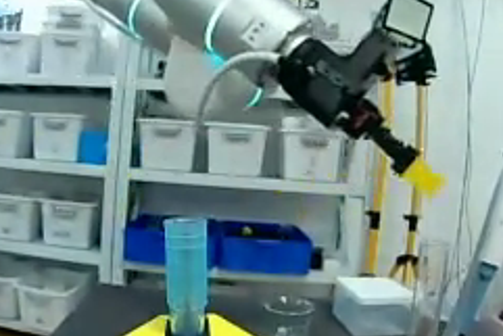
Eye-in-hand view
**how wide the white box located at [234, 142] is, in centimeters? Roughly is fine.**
roughly 25 cm

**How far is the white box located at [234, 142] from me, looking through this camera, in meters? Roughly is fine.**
That's 1.98 m.

